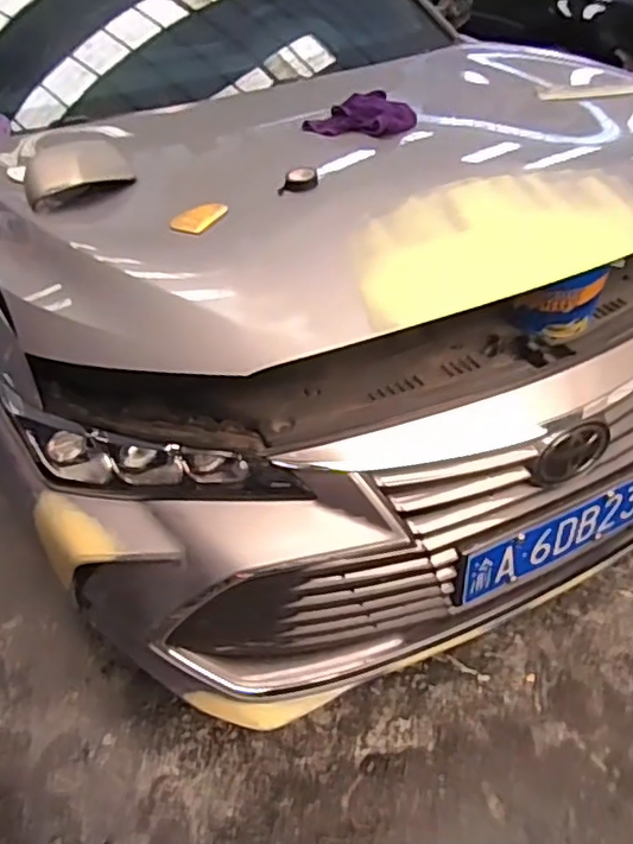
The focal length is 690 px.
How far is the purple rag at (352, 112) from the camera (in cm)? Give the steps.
Edges: (303, 122), (417, 122)
Physical size ≈ 23.0 cm
Apparent size = 417 − 303 = 114 px
Depth = focal length × physical size ÷ apparent size = 690 × 23.0 ÷ 114 = 139.2 cm
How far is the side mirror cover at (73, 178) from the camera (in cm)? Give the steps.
Edges: (25, 193), (128, 160)
Physical size ≈ 20.5 cm
Apparent size = √((128 − 25)² + (193 − 160)²) = 108 px
Depth = focal length × physical size ÷ apparent size = 690 × 20.5 ÷ 108 = 131.0 cm
